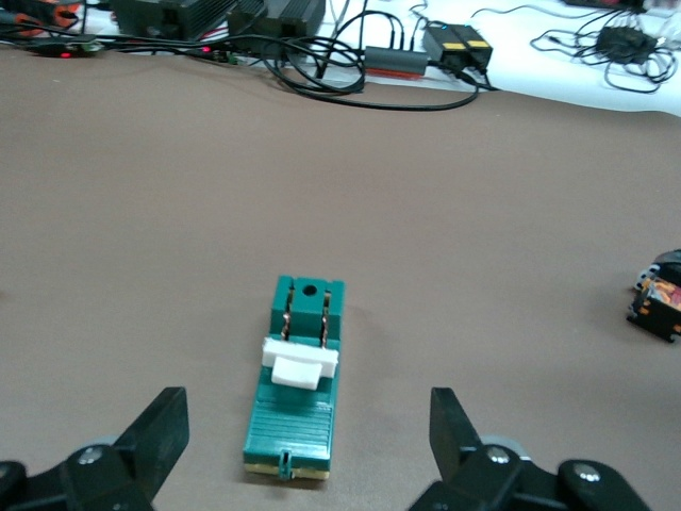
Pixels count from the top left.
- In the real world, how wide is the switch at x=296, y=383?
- Maybe 4.2 cm.
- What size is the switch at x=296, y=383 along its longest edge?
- I'd put the switch at x=296, y=383 at 11.0 cm.
